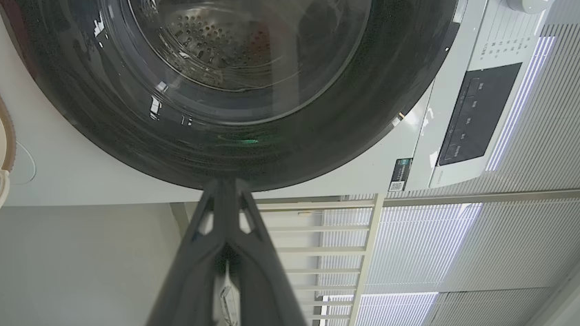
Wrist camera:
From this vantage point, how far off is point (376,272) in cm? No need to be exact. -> 228 cm
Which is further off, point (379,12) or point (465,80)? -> point (465,80)
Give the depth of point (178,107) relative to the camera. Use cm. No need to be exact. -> 44 cm
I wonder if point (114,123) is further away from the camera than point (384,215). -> no
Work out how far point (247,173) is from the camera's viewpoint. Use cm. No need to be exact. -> 46 cm
